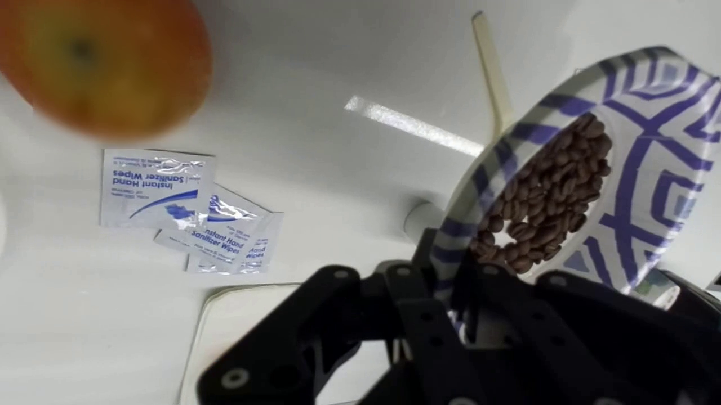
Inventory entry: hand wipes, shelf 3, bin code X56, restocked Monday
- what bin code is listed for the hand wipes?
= The bin code is X56.
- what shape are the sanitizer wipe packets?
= They're flat and roughly rectangular.
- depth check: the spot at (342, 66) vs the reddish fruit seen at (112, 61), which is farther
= spot at (342, 66)
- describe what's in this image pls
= A black gripper is at a tilted blue-and-white patterned bowl of coffee beans over a white surface, with hand sanitizer wipe packets and a blurry reddish-orange round object nearby.
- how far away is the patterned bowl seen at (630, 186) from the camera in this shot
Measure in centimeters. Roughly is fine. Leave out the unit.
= 20
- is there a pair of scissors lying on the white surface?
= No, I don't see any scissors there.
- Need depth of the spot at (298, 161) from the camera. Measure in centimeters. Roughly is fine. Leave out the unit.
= 27
